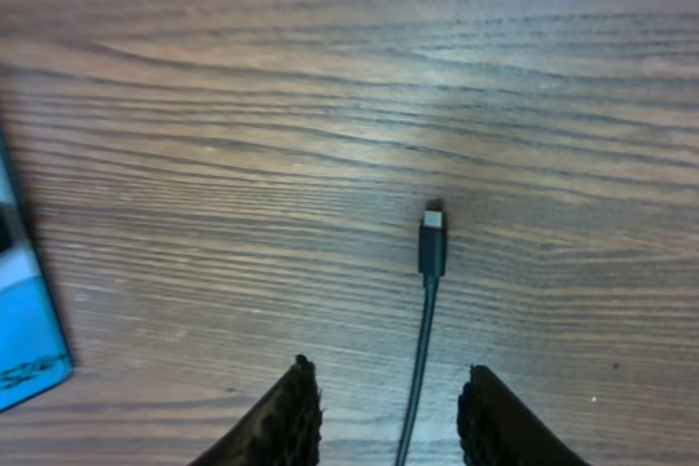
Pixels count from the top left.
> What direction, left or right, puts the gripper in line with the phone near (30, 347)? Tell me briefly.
Hmm, left.
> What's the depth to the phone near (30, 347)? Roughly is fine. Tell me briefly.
Roughly 0.21 meters from the viewpoint.
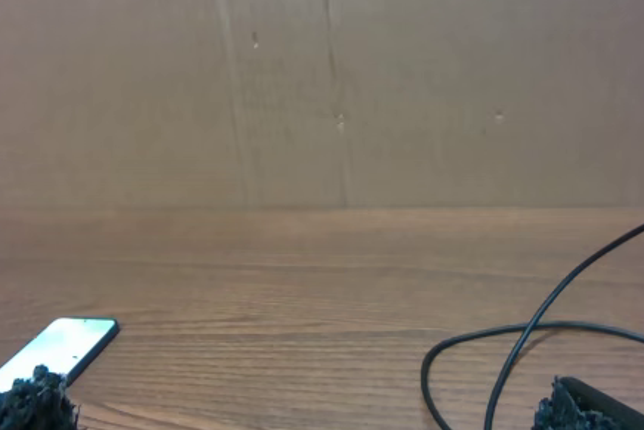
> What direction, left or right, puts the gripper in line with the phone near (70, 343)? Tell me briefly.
Hmm, left.
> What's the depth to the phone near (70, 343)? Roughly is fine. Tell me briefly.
Roughly 0.43 meters from the viewpoint.
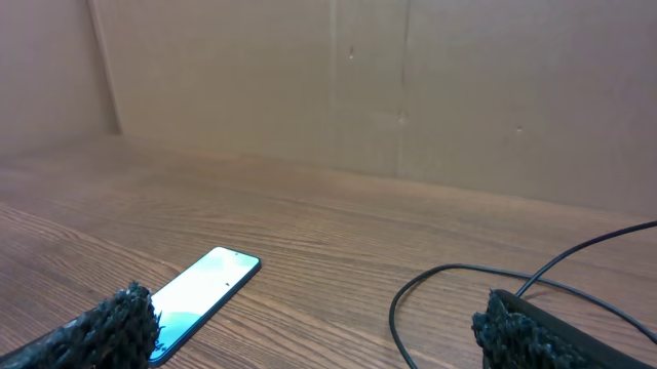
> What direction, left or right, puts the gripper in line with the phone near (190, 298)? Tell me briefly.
Hmm, left.
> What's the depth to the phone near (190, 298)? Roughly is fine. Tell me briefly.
Roughly 0.35 meters from the viewpoint.
